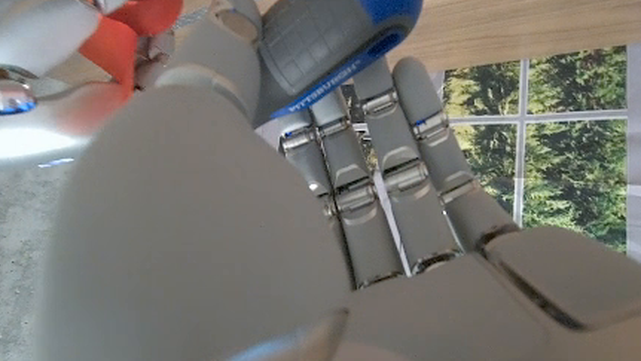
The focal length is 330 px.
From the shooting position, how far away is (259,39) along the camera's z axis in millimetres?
110

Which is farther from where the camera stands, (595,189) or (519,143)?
(519,143)

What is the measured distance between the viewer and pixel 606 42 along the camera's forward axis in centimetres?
41.7

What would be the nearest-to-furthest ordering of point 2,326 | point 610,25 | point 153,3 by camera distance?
1. point 153,3
2. point 610,25
3. point 2,326

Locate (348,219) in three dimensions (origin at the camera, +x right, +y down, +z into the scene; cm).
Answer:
(1.1, 1.4, 12.6)

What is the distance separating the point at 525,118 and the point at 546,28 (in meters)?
0.109

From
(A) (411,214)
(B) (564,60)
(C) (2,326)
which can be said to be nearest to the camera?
(A) (411,214)

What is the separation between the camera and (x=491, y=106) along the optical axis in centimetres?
49.1

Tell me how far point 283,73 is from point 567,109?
0.481 meters

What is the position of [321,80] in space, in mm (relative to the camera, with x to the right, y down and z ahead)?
(1, -32, 116)

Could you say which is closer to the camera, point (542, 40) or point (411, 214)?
point (411, 214)

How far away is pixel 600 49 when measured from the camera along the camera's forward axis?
1.425ft

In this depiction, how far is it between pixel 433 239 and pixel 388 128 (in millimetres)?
43

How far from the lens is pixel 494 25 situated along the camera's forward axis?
41.6 cm

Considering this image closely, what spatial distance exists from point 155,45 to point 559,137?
0.491 metres

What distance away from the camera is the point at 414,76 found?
132mm

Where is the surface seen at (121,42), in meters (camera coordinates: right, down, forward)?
(-0.154, -0.098, 0.268)

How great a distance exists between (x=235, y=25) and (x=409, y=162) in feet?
0.235

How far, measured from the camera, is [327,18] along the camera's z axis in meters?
0.104

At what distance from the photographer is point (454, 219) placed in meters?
0.112

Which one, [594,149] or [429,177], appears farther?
[594,149]

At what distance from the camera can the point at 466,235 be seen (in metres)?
0.107

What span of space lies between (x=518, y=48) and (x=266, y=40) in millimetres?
466
